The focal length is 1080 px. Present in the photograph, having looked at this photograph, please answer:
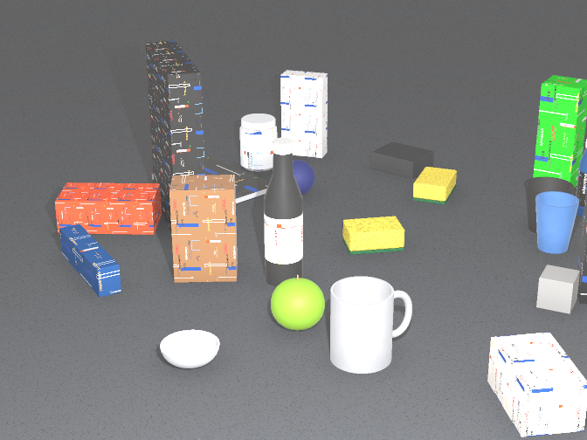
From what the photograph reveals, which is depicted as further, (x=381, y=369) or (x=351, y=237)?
(x=351, y=237)

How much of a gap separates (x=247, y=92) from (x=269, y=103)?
4.05 inches

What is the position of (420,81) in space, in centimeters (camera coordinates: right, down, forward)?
(32.1, -35.0, 272.0)

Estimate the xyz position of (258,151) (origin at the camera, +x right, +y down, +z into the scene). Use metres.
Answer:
(-0.068, -0.135, 2.120)

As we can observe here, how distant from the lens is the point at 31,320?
158.3cm

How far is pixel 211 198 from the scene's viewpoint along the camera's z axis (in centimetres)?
163.9

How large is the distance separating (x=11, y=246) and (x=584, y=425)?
3.259ft

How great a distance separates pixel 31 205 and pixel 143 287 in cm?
41.8

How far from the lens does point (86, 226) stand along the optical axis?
1.862 metres

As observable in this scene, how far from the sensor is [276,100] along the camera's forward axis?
8.454ft

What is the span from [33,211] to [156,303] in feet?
1.465

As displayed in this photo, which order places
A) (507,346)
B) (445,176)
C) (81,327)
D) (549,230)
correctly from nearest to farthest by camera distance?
(507,346) < (81,327) < (549,230) < (445,176)

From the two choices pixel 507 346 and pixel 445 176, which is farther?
pixel 445 176

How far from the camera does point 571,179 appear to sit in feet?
6.630

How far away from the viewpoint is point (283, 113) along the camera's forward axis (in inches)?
86.52

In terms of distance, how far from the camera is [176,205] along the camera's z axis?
1.642m

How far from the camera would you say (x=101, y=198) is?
1855 mm
